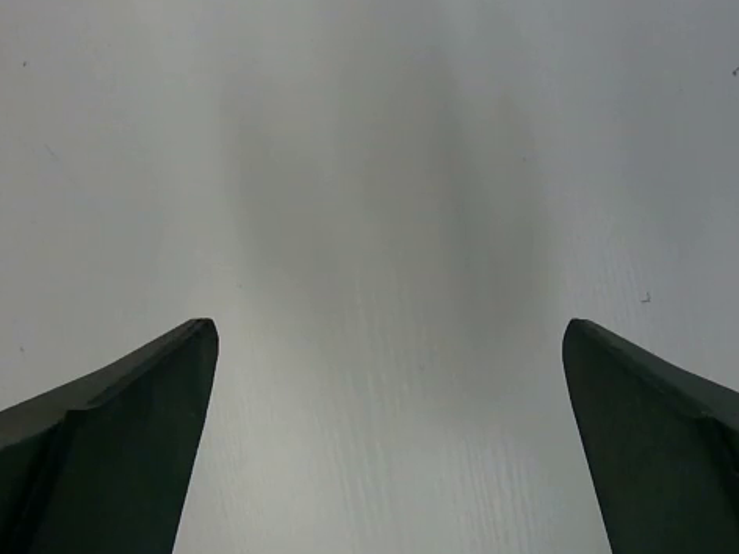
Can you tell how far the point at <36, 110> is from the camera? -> 33.1 centimeters
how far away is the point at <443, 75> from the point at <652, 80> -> 10.4 centimeters
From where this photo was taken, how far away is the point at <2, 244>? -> 33.7 centimeters
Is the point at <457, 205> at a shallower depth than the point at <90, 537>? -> No
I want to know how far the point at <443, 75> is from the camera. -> 30.8 centimeters
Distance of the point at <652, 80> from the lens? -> 29.7 centimeters
